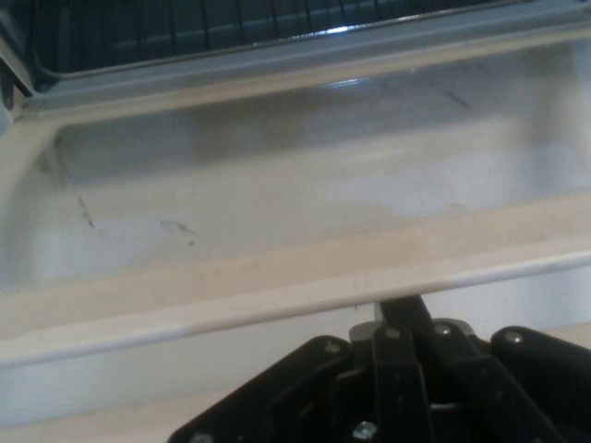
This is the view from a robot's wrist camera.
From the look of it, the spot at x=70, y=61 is 40.6 centimetres from the camera.
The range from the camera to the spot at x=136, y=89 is 39.9 centimetres.
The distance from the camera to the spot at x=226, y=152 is 39.1 centimetres.
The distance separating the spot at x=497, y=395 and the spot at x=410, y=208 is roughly 27.0 centimetres.
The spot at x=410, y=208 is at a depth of 36.8 centimetres.
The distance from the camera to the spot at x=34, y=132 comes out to 37.7 centimetres.
